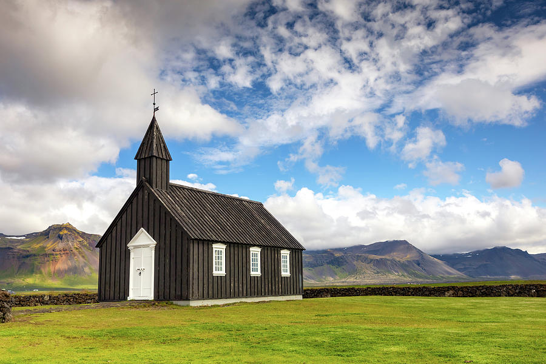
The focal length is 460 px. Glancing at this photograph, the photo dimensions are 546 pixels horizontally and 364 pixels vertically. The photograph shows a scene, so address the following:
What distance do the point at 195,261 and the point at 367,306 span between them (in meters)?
10.5

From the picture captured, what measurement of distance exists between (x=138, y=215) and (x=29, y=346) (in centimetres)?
1788

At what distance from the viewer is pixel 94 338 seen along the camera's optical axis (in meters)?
14.6

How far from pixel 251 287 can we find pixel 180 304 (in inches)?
248

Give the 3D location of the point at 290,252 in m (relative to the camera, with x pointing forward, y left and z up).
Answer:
(37.72, -1.47, -5.80)

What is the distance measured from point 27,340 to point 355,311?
14.4 meters

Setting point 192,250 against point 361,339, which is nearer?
point 361,339

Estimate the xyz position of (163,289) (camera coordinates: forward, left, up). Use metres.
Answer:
(28.58, 6.81, -6.69)

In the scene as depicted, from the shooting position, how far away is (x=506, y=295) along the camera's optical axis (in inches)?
1457

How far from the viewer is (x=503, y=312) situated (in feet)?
71.9

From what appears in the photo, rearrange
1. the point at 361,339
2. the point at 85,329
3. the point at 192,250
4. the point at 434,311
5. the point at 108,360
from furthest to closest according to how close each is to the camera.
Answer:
the point at 192,250 → the point at 434,311 → the point at 85,329 → the point at 361,339 → the point at 108,360

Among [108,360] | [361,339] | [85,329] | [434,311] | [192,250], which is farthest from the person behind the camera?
[192,250]

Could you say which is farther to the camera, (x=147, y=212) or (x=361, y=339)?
(x=147, y=212)

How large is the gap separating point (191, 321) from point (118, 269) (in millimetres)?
14239

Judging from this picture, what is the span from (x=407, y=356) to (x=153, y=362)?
6.06m

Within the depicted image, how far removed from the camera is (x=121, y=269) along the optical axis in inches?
1219

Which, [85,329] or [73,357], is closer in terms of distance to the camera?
[73,357]

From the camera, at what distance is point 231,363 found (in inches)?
418

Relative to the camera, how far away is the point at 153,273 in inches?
1148

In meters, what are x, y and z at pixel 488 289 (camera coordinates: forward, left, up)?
(37.41, -17.55, -8.76)

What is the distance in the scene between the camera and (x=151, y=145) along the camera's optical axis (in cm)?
3161

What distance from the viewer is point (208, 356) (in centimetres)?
1149

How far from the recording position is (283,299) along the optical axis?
35.7 m
